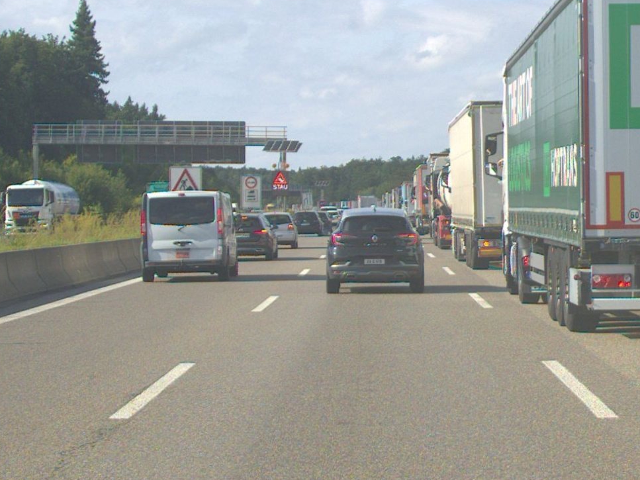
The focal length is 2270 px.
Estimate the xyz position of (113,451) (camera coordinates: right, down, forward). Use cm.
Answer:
(-130, 133, 1438)

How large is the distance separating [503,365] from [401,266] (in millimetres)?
18359

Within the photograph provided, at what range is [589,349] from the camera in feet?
79.0

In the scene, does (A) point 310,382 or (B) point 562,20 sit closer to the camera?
(A) point 310,382

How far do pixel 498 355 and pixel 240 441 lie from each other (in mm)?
9135

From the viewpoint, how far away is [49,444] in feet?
48.8

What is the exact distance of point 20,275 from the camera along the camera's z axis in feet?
134

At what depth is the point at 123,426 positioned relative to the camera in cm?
1617

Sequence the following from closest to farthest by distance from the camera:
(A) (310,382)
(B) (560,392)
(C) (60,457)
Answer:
(C) (60,457), (B) (560,392), (A) (310,382)

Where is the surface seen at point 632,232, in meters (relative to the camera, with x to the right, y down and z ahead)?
(3.37, -0.08, 24.39)

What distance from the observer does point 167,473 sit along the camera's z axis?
43.6 feet

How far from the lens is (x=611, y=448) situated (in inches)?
566

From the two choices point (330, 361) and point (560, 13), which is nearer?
point (330, 361)

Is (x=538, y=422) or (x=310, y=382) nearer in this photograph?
(x=538, y=422)

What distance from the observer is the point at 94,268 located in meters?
49.6

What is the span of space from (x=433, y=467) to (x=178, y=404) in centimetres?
472

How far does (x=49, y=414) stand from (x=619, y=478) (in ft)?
19.1

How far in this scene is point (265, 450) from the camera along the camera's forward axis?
14.3 meters

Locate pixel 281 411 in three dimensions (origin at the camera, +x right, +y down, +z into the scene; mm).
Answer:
(-292, 1289, 17207)

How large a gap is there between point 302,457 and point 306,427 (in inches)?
71.5

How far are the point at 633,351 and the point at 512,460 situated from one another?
33.0 ft

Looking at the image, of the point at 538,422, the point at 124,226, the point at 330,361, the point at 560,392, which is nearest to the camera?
the point at 538,422

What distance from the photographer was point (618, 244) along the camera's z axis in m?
24.3
